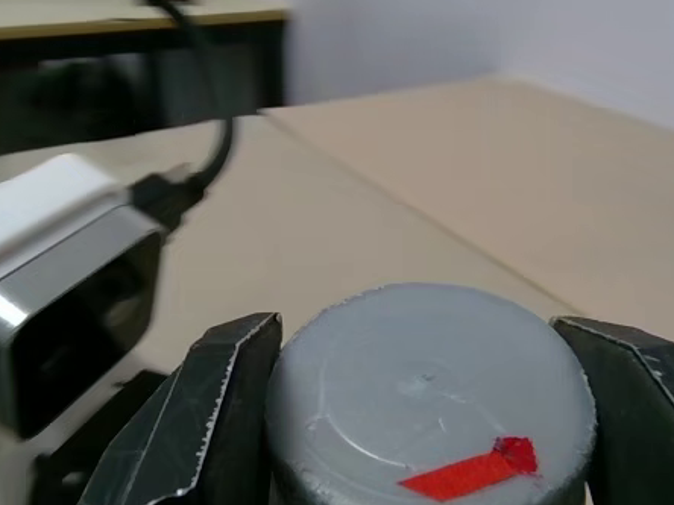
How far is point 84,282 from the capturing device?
0.121m

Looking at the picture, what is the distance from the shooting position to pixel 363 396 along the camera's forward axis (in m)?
0.081

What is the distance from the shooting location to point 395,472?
2.77 inches

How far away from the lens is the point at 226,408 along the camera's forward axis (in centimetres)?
6.8

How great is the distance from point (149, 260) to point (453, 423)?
8.7 centimetres

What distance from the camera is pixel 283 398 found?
83 millimetres

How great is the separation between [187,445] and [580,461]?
4.7 cm

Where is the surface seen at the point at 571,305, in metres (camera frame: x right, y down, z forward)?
(0.149, 0.034, 0.371)

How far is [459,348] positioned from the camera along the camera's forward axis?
0.088m

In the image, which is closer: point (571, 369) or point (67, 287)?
point (571, 369)

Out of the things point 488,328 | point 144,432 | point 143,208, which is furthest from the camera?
point 143,208

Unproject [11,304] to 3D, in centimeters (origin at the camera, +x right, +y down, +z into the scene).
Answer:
(-6.0, 1.0, 11.2)

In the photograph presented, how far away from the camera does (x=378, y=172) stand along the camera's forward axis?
1.827 ft

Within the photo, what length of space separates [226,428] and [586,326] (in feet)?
0.184

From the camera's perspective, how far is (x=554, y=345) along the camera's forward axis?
0.289ft

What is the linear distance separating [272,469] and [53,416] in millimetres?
78

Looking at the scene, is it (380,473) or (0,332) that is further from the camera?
(0,332)
